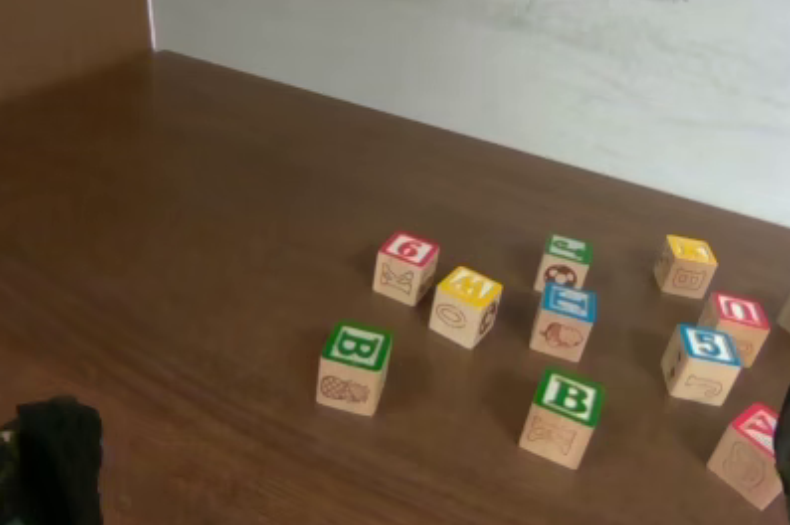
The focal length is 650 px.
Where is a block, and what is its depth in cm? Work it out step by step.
Pixel: (562, 420)
Opposite edges: (546, 458), (578, 379)
Span in pixels = √((578 − 546)² + (458 − 379)²) = 85 px
Actual span ≈ 4.1 cm
Depth = focal length × actual span / span in pixels = 650 × 4.1 / 85 = 31.4 cm
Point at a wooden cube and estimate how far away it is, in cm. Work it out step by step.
Pixel: (353, 356)
Opposite edges: (343, 408), (363, 327)
Span in pixels = √((363 − 343)² + (408 − 327)²) = 83 px
Actual span ≈ 4.0 cm
Depth = focal length × actual span / span in pixels = 650 × 4.0 / 83 = 31.3 cm
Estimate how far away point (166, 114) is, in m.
0.593
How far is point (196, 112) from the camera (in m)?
0.607
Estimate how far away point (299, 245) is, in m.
0.439
